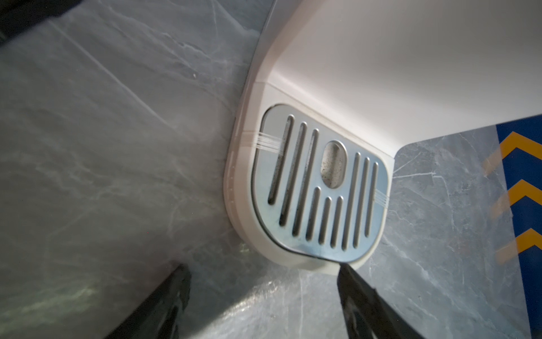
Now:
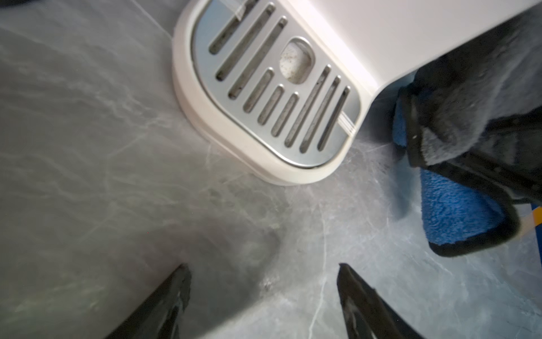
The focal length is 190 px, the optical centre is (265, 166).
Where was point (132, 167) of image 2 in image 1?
[79, 245]
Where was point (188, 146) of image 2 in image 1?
[149, 215]
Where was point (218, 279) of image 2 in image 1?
out of view
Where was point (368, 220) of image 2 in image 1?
hidden
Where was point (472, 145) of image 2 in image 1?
moved
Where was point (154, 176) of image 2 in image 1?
[106, 253]
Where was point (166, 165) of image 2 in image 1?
[121, 239]
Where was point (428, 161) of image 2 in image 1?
moved
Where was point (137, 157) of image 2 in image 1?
[86, 234]
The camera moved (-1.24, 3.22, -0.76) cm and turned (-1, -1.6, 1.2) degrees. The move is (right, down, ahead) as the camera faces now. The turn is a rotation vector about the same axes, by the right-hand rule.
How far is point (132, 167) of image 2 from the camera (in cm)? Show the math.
In image 1: (79, 245)
Lens distortion: small
Without the rotation = (79, 245) rotated by (1, 1.6, -1.2) degrees = (92, 243)
Disparity in y = 243 - 167 = 76 px
Pixels from centre = 243 - 166 = 77 px
Depth = (focal length * move down - pixels from centre * move ahead) / disparity = (190 * 3.22 - 77 * (-0.76)) / 76 = (611.8 - (-58.52)) / 76 = 670.32 / 76 = 8.8 cm
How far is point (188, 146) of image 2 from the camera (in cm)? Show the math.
In image 1: (149, 215)
Lens distortion: small
Without the rotation = (149, 215) rotated by (1, 1.6, -1.2) degrees = (158, 213)
Disparity in y = 213 - 146 = 67 px
Pixels from centre = 213 - 166 = 47 px
Depth = (focal length * move down - pixels from centre * move ahead) / disparity = (190 * 3.22 - 47 * (-0.76)) / 67 = (611.8 - (-35.72)) / 67 = 647.52 / 67 = 9.7 cm
